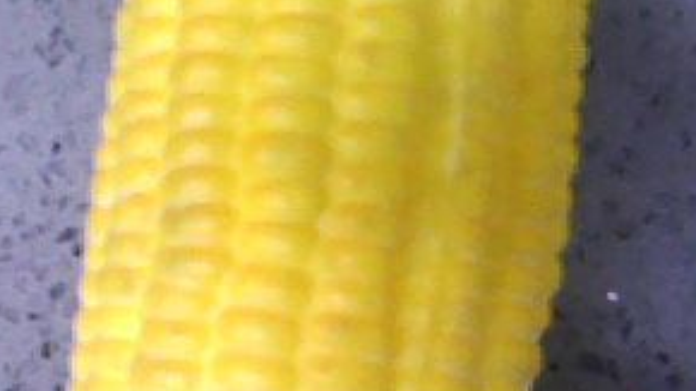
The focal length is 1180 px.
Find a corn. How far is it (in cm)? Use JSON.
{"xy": [332, 207], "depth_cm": 10.3}
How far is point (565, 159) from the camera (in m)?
0.115
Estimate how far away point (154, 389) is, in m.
0.104
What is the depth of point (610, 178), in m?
0.156
